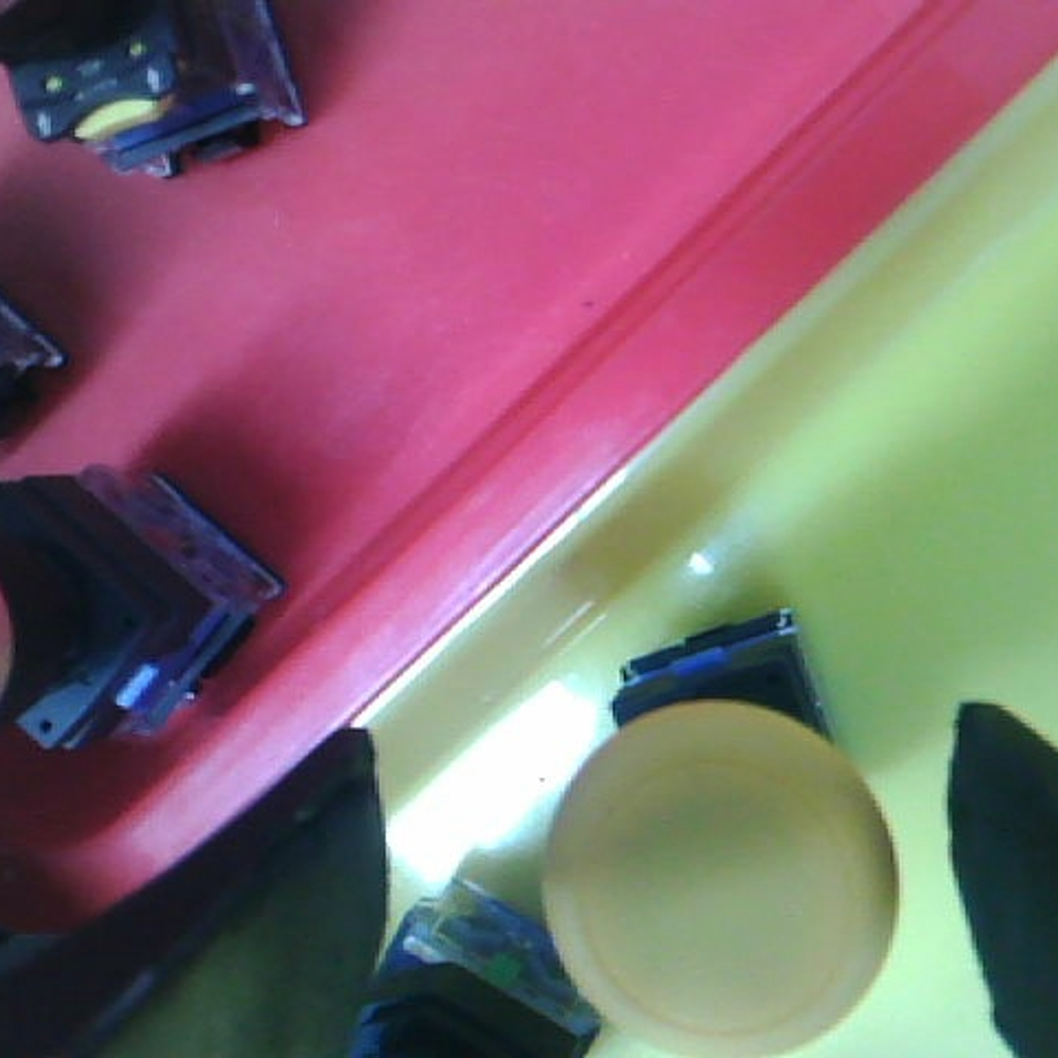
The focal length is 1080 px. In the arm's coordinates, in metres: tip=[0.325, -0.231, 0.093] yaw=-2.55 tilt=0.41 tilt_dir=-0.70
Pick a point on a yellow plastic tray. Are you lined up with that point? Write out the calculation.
Yellow plastic tray: pixel (1041, 463)
Spot straight below the gripper: (684, 798)
Offset right in the picture ≈ 0.054 m
Offset up in the picture ≈ 0.039 m
Picture right, in the arm's axes = (cos(yaw), sin(yaw)) = (cos(-2.55), sin(-2.55)) = (-0.830, -0.558)
Picture up, in the arm's axes = (-sin(yaw), cos(yaw)) = (0.558, -0.830)
Move = offset right * picture right + offset up * picture up = 0.054 * (-0.830, -0.558) + 0.039 * (0.558, -0.830) = (-0.023, -0.063) m
New position = tip + move = (0.325, -0.231) + (-0.023, -0.063) = (0.302, -0.294) m
Length of the move = sqrt((-0.023)^2 + (-0.063)^2) = 0.067 m
Lined up (within 0.02 m)? 0.067 >= 0.02, so no
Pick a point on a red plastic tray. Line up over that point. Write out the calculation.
Red plastic tray: pixel (389, 331)
Spot straight below the gripper: (684, 798)
Offset right in the picture ≈ -0.059 m
Offset up in the picture ≈ 0.066 m
Picture right, in the arm's axes = (cos(yaw), sin(yaw)) = (cos(-2.55), sin(-2.55)) = (-0.830, -0.558)
Picture up, in the arm's axes = (-sin(yaw), cos(yaw)) = (0.558, -0.830)
Move = offset right * picture right + offset up * picture up = -0.059 * (-0.830, -0.558) + 0.066 * (0.558, -0.830) = (0.086, -0.022) m
New position = tip + move = (0.325, -0.231) + (0.086, -0.022) = (0.411, -0.253) m
Length of the move = sqrt(0.086^2 + (-0.022)^2) = 0.089 m
Lined up before the move (within 0.02 m)? 0.089 >= 0.02, so no
